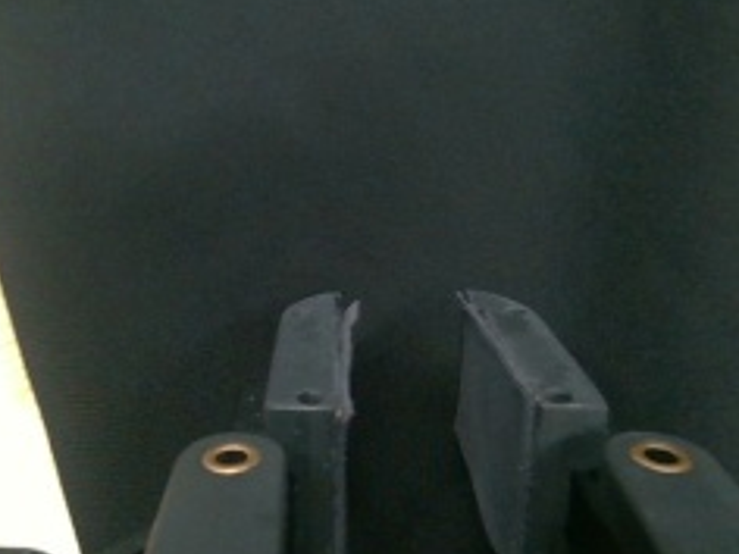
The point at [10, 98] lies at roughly 14.5 centimetres from the camera.
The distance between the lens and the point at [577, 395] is 7.6 centimetres.
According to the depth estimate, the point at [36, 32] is 15.4 centimetres from the camera.
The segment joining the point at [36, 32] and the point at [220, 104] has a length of 5.3 centimetres.
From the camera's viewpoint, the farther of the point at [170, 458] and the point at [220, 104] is the point at [220, 104].
